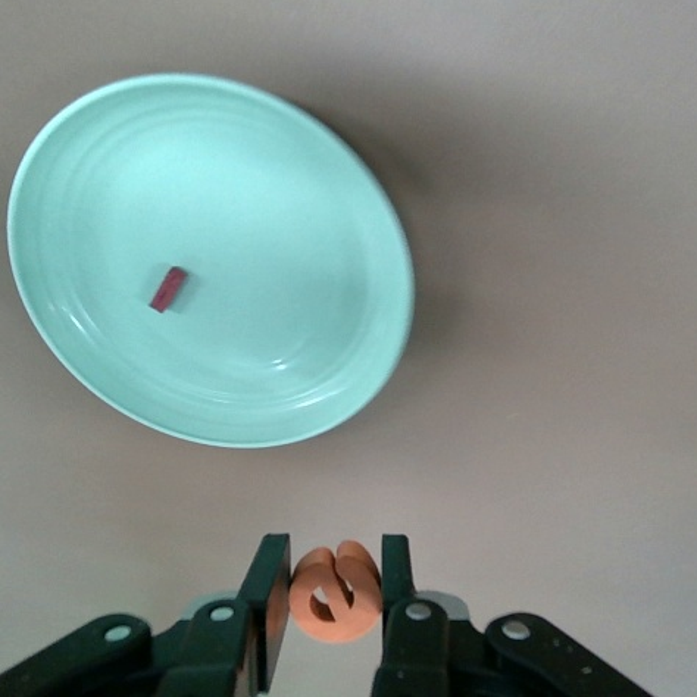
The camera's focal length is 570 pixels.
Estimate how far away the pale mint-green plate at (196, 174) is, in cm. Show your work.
Actual size ≈ 19.4 cm
Opposite edges: (20, 165), (400, 355)
Size in the image = sqrt((400 - 20)^2 + (355 - 165)^2) = 425 px
Depth = focal length * actual size / size in the image = 570 * 19.4 / 425 = 26.0 cm
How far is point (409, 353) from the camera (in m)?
0.320
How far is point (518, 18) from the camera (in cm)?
23.3
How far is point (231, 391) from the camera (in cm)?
33.0
